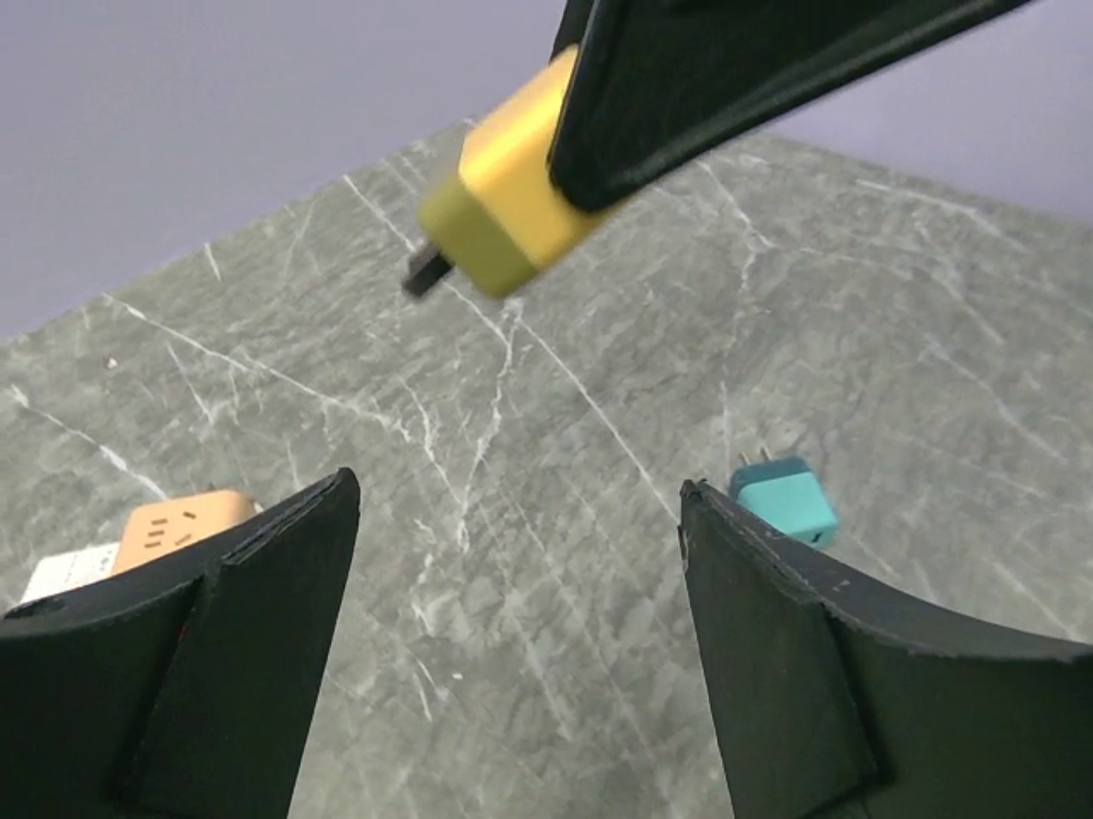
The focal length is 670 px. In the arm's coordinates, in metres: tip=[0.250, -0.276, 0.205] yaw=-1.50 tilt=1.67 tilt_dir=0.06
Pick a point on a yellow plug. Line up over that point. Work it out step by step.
Yellow plug: pixel (499, 222)
Going straight down, the gripper lands at: (552, 772)
Gap right in the picture ≈ 0.000 m
Gap up in the picture ≈ 0.019 m
Picture right, in the arm's axes = (cos(yaw), sin(yaw)) = (cos(-1.50), sin(-1.50)) = (0.071, -0.997)
Picture up, in the arm's axes = (-sin(yaw), cos(yaw)) = (0.997, 0.071)
Move = gap right × picture right + gap up × picture up = 0.000 × (0.071, -0.997) + 0.019 × (0.997, 0.071) = (0.019, 0.001) m
Goal = tip + move = (0.250, -0.276) + (0.019, 0.001) = (0.269, -0.275) m
Length of the move = √(0.019² + 0.001²) = 0.019 m
Lined up before the move (within 0.02 m)? 0.019 < 0.02, so yes
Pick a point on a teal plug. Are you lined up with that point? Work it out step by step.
Teal plug: pixel (779, 490)
Going straight down, the gripper lands at: (552, 772)
Gap right in the picture ≈ 0.118 m
Gap up in the picture ≈ 0.124 m
Picture right, in the arm's axes = (cos(yaw), sin(yaw)) = (cos(-1.50), sin(-1.50)) = (0.071, -0.997)
Picture up, in the arm's axes = (-sin(yaw), cos(yaw)) = (0.997, 0.071)
Move = gap right × picture right + gap up × picture up = 0.118 × (0.071, -0.997) + 0.124 × (0.997, 0.071) = (0.132, -0.109) m
Goal = tip + move = (0.250, -0.276) + (0.132, -0.109) = (0.382, -0.385) m
Length of the move = √(0.132² + (-0.109)²) = 0.171 m
Lined up (within 0.02 m)? 0.171 ≥ 0.02, so no
